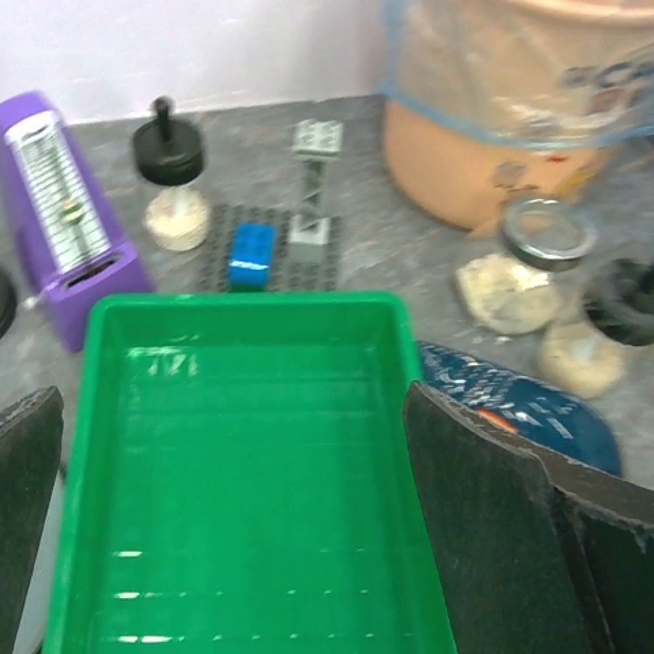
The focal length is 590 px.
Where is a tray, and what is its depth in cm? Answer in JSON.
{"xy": [247, 541], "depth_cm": 41.9}
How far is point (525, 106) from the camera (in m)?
0.44
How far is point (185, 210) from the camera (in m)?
0.54
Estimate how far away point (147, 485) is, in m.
0.44
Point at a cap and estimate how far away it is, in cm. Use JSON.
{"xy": [166, 139], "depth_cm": 48.7}
